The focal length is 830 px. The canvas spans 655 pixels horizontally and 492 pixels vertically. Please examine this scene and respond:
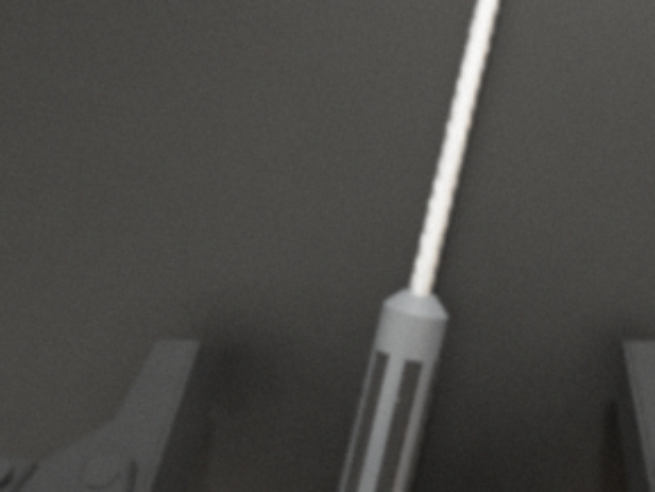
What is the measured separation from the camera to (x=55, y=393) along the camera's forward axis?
164mm

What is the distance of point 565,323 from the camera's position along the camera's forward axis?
5.60 inches

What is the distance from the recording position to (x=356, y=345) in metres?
0.151

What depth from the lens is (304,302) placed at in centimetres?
15.2

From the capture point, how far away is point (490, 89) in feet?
0.466

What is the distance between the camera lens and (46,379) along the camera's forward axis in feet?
0.539

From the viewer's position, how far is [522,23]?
140 mm

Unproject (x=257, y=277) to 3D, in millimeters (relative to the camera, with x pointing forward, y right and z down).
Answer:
(154, -12, 5)

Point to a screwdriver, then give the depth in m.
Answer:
(406, 345), 0.137 m

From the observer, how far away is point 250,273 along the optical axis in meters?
0.154
